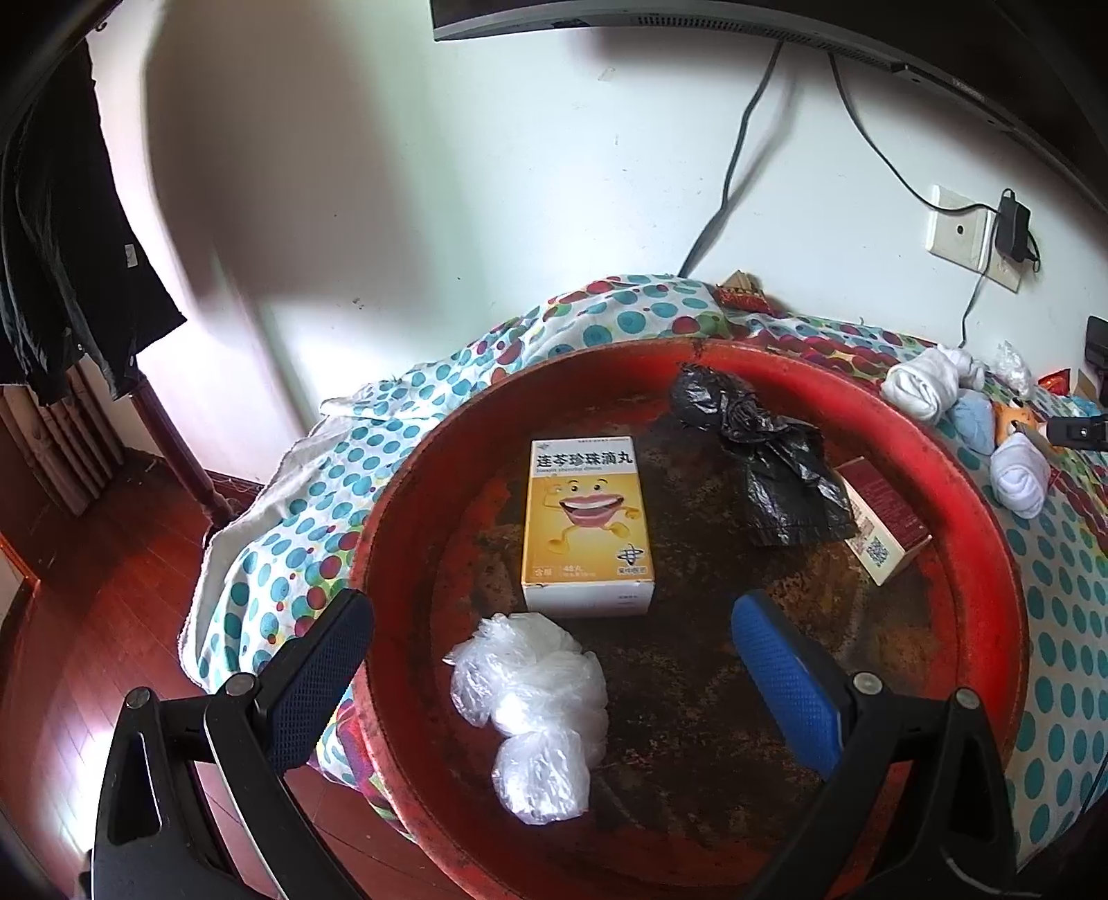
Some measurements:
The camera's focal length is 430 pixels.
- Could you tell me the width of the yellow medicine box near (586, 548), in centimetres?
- 5.0 centimetres.
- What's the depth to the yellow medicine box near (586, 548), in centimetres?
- 16.7 centimetres.
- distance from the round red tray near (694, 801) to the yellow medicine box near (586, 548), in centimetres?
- 11.0 centimetres.
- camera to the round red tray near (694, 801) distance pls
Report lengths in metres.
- 0.113 metres.
